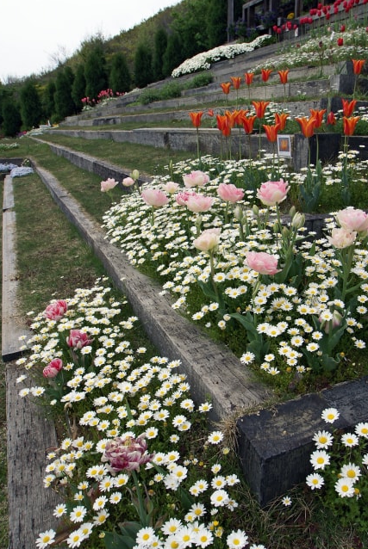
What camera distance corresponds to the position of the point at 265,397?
65.1 inches

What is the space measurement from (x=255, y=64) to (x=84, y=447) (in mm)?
13404

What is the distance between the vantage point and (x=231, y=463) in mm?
1572

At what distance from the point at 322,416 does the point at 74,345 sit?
1.38 meters

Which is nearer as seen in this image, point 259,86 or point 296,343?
point 296,343

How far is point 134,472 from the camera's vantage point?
1.35 metres

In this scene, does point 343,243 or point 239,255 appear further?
point 239,255

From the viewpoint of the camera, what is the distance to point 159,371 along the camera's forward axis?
2.09m

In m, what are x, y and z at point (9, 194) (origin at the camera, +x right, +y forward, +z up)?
(-3.51, 8.47, 1.62)

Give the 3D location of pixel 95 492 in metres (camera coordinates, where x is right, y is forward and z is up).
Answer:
(-0.35, 1.58, -0.86)

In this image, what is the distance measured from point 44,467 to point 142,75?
27236 mm

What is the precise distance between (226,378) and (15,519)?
40.5 inches

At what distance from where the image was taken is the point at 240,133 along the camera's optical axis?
508cm

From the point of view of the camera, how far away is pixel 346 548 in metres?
1.27

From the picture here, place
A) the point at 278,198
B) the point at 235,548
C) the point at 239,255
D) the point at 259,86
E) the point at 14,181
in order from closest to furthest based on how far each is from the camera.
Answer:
the point at 235,548
the point at 278,198
the point at 239,255
the point at 259,86
the point at 14,181

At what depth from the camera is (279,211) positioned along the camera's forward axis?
345cm

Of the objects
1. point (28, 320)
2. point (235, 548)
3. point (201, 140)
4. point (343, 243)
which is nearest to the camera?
point (235, 548)

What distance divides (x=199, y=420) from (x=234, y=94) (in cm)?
891

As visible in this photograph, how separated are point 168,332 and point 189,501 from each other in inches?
39.5

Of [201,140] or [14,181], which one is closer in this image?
[201,140]

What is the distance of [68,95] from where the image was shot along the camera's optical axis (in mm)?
31901

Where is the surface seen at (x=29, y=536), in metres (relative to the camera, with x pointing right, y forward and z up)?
(-0.59, 1.57, -1.02)

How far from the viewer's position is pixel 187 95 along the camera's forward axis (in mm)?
13804
